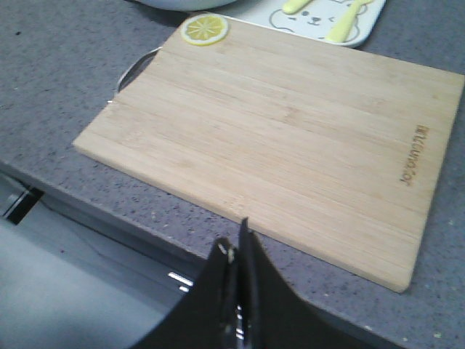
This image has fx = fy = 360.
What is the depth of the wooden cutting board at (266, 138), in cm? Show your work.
Real size ≈ 32.2 cm
Endpoints: (116, 97), (435, 184)
Size in pixels = √((435 - 116)² + (184 - 97)²) = 331 px
Depth = focal length · real size / size in pixels = 360 · 32.2 / 331 = 35.0 cm
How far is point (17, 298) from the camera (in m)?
1.16
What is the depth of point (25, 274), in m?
1.20
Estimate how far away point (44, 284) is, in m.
1.18
